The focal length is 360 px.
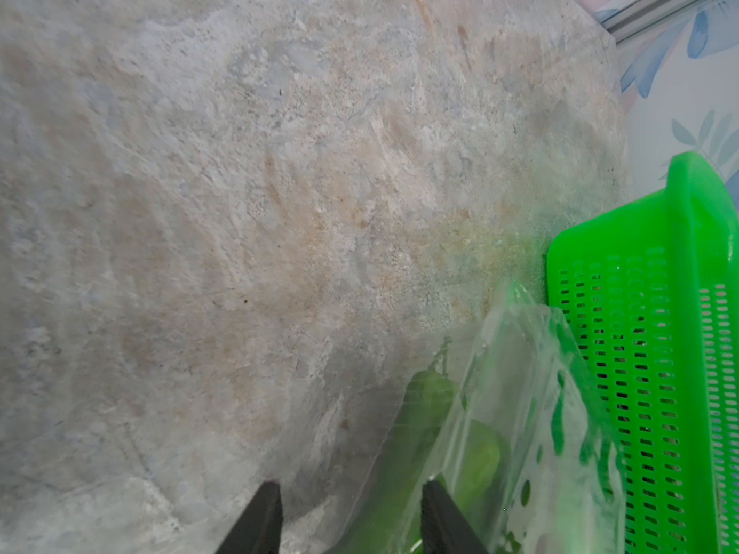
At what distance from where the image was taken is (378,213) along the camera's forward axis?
0.195 m

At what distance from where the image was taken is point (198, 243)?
13.3cm

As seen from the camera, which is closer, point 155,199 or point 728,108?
point 155,199

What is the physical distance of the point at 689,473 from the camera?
0.681 ft

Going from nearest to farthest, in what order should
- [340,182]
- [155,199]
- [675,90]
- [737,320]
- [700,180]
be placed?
[155,199], [340,182], [700,180], [737,320], [675,90]

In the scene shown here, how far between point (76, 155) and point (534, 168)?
0.319m

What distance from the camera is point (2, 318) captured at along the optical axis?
0.096m

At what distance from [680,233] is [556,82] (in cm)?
21.0

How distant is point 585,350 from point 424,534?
234 millimetres

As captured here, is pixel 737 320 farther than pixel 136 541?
Yes

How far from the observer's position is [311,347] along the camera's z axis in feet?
0.527

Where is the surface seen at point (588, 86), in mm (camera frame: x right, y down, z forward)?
(246, -201, 425)

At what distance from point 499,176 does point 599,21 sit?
0.408 metres

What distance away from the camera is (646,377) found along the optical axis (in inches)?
9.19

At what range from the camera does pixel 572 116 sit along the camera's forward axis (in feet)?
1.266

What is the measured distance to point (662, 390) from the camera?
226 millimetres

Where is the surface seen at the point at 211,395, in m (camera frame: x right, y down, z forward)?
(-0.060, 0.042, 0.130)

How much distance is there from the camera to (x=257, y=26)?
159 millimetres

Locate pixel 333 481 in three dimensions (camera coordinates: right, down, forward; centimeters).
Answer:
(-1.7, 8.8, 16.1)

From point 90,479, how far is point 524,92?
1.212 ft

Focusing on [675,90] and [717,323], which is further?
[675,90]

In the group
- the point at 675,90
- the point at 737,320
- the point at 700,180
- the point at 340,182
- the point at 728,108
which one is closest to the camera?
the point at 340,182

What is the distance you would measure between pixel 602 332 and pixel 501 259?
3.32 inches
